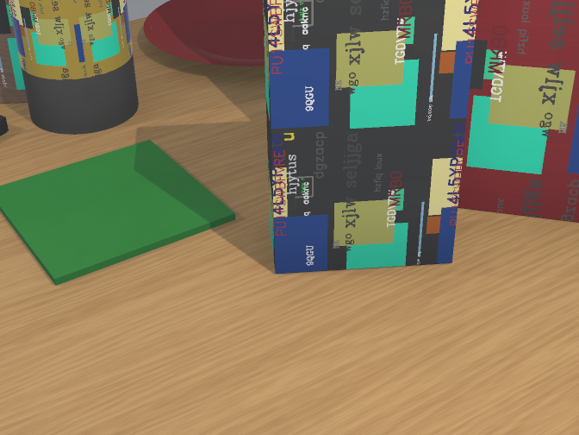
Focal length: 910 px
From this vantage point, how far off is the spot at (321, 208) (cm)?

The spot at (321, 208) has a depth from the camera of 45.6 cm.

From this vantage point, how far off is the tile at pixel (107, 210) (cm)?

The tile at pixel (107, 210) has a depth from the camera of 52.3 cm.

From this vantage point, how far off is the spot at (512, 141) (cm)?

The spot at (512, 141) has a depth from the camera of 49.6 cm.

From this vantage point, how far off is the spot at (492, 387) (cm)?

The spot at (492, 387) has a depth from the camera of 40.4 cm.

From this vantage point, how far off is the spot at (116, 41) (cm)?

The spot at (116, 41) has a depth from the camera of 59.5 cm.

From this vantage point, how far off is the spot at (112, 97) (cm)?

The spot at (112, 97) has a depth from the camera of 60.9 cm.

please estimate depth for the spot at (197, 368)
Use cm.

The camera is separated from the spot at (197, 368) by 41.7 cm.

